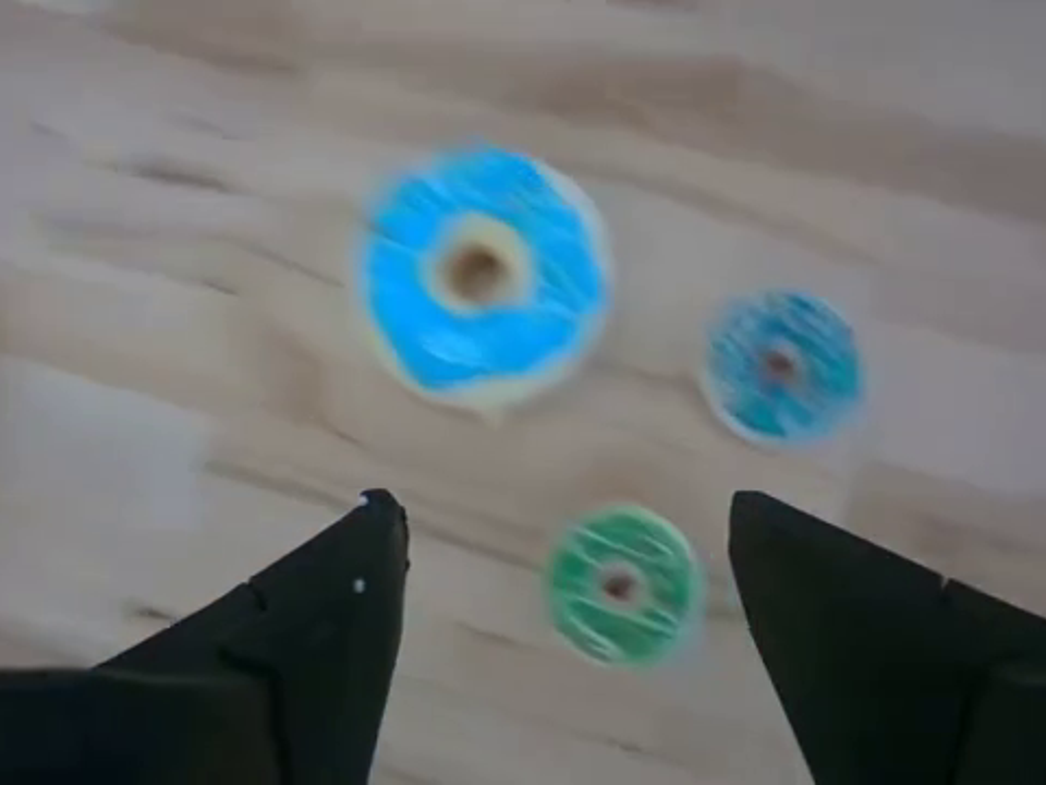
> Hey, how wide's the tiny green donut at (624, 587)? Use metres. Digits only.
0.046
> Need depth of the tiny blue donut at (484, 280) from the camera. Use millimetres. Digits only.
223
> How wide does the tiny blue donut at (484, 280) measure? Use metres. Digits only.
0.078
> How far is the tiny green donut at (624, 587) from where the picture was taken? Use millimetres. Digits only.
216
